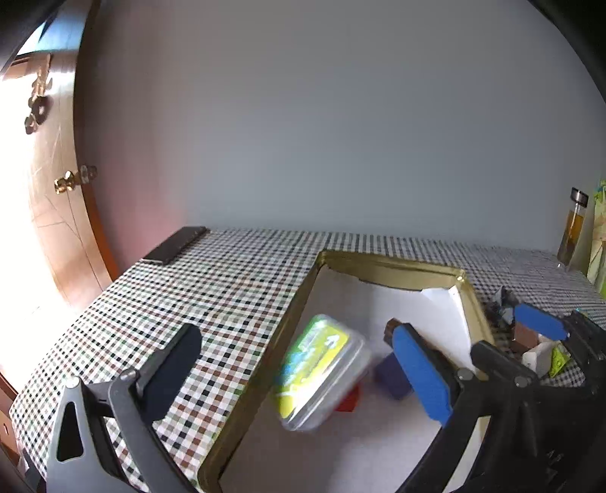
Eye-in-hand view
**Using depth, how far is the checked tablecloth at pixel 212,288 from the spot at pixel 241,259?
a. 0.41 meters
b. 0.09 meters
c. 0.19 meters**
b

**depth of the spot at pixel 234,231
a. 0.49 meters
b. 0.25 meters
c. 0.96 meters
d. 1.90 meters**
a

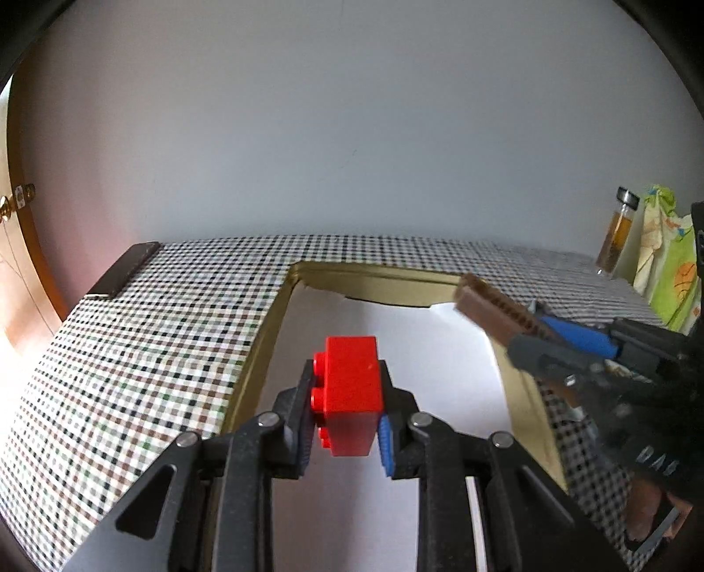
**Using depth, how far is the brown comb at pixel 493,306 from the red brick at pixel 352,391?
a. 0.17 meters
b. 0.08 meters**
b

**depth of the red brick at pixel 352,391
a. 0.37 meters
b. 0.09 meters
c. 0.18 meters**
b

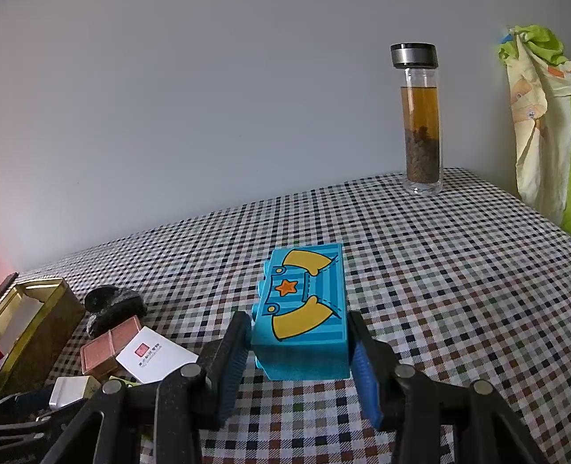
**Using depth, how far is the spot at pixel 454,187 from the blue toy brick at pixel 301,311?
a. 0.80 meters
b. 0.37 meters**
b

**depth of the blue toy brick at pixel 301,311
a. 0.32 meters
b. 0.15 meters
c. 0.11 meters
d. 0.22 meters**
c

